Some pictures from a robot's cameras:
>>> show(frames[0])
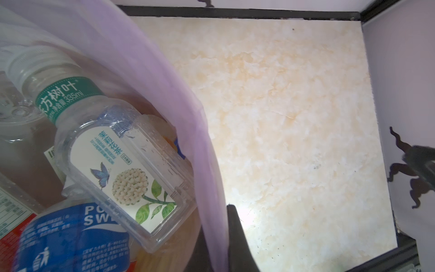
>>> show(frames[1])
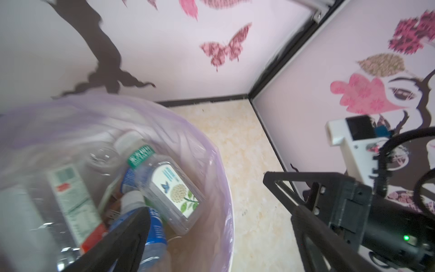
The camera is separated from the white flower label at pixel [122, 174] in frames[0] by 0.139 m.
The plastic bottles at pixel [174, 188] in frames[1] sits 0.216 m from the camera.
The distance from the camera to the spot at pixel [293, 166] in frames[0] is 0.420 m.
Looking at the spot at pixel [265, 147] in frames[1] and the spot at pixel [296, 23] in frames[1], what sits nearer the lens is the spot at pixel [296, 23] in frames[1].
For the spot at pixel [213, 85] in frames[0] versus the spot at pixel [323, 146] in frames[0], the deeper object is the spot at pixel [323, 146] in frames[0].
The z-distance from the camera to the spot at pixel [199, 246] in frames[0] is 0.063 m.
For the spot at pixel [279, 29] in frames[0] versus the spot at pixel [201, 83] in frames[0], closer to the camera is the spot at pixel [201, 83] in frames[0].
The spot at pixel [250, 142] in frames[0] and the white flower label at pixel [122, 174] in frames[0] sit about 0.307 m from each other.
